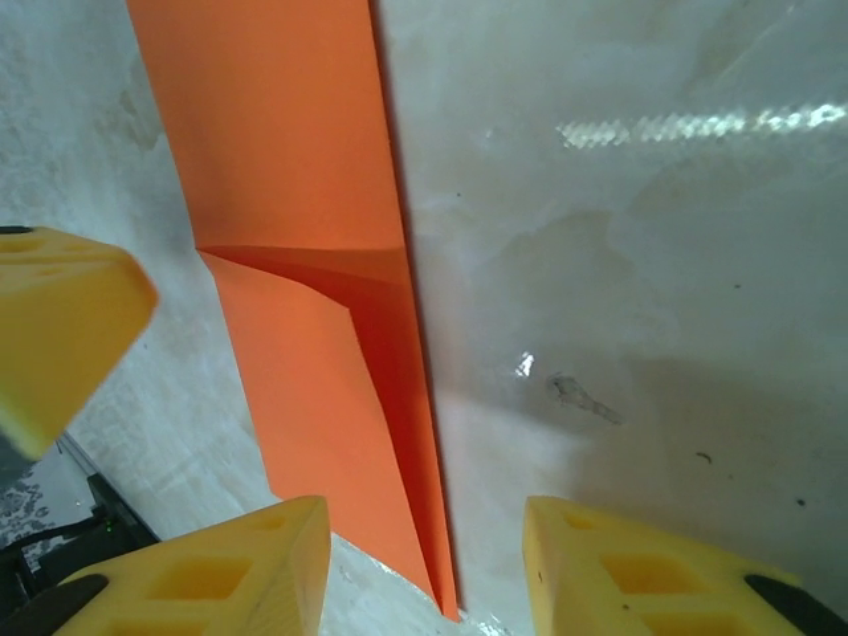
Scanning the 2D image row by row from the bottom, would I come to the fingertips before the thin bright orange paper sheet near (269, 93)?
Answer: yes
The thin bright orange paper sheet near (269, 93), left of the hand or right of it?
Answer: left
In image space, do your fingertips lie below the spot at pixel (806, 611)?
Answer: no
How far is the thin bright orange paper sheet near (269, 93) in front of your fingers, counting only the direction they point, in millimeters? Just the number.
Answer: 61
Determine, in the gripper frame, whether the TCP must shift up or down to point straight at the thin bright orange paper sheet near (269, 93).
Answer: up
